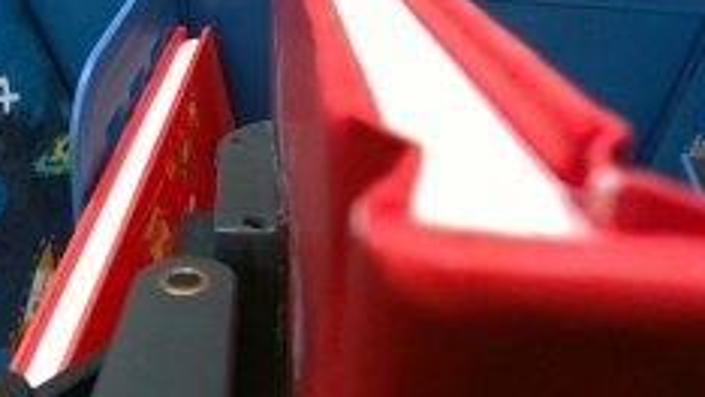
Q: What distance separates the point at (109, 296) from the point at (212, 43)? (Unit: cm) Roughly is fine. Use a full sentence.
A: The direct distance between the point at (109, 296) and the point at (212, 43) works out to 10 cm.
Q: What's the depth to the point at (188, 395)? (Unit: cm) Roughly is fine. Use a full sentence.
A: In camera coordinates, the point at (188, 395) has a depth of 6 cm.
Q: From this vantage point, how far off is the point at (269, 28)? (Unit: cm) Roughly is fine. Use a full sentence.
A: The point at (269, 28) lies at roughly 21 cm from the camera.
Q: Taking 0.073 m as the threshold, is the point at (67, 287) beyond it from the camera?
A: yep
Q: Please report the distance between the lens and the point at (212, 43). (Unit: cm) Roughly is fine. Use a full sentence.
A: Measured from the camera, the point at (212, 43) is 21 cm away.
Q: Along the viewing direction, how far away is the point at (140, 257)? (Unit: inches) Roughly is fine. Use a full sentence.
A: In this image, the depth of the point at (140, 257) is roughly 6 in.
